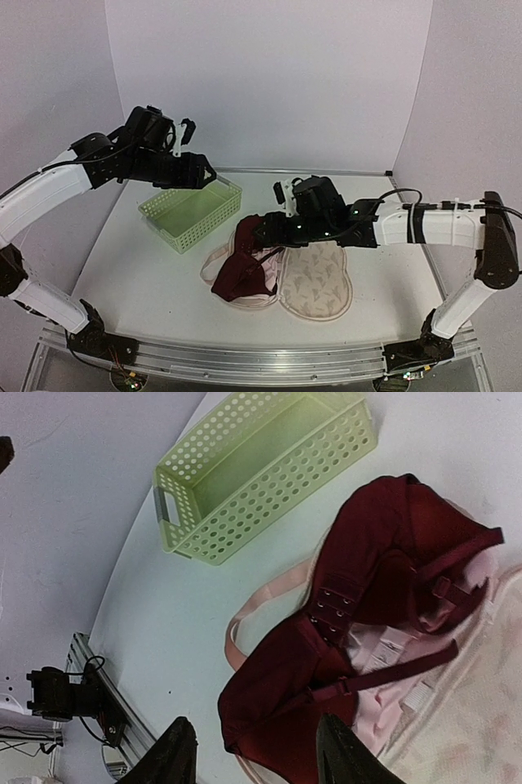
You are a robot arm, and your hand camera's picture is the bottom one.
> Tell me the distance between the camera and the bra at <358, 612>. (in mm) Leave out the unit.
210
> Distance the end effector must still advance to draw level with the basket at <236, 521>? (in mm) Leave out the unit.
258
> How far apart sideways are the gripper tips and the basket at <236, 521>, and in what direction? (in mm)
left: 21
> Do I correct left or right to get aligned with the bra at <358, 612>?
right
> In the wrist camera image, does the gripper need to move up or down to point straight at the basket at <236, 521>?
up
